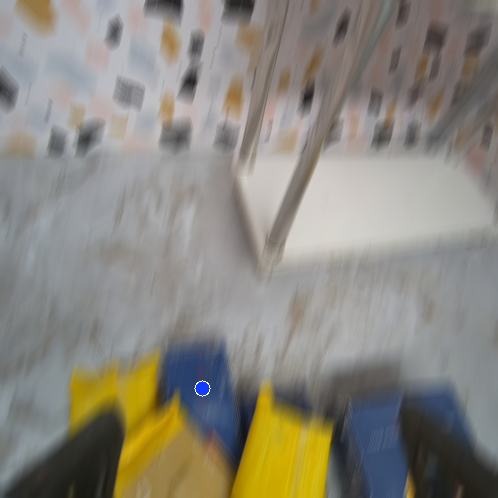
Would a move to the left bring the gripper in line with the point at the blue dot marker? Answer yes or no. yes
